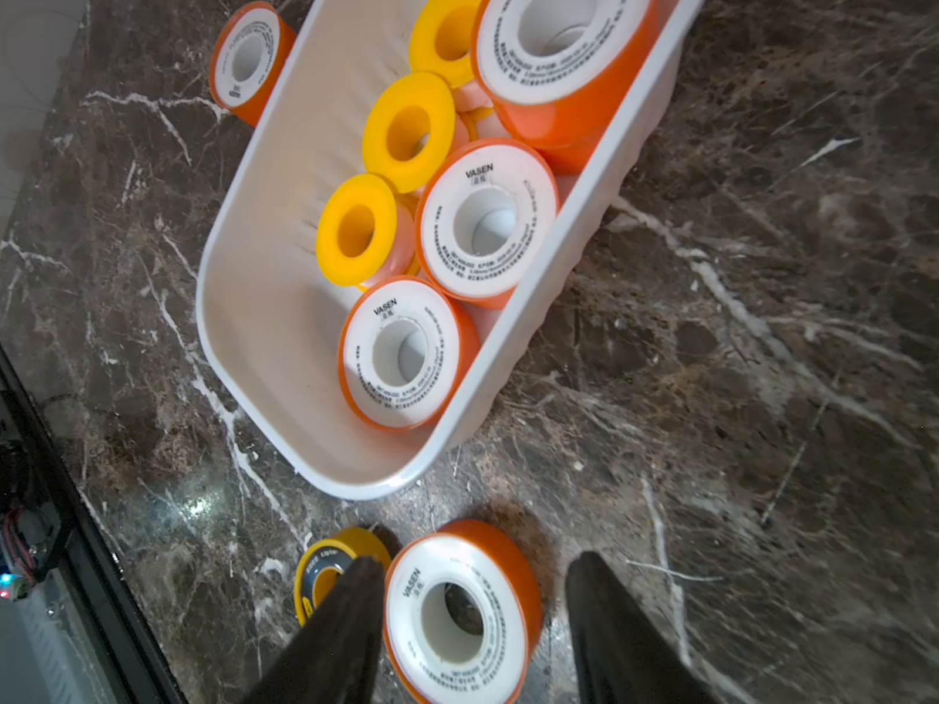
| lateral and vertical gripper move to the plain yellow spool at (412,121) | left 3.5 centimeters / up 9.5 centimeters |
| the orange spool at (255,40) forward offset from the gripper tips along the tool axis | 27.3 centimeters |
| the orange spool at (255,40) vertical alignment error from the tool axis, hand camera | up 14.5 centimeters |
| the orange spool at (255,40) horizontal side vs hand | left |
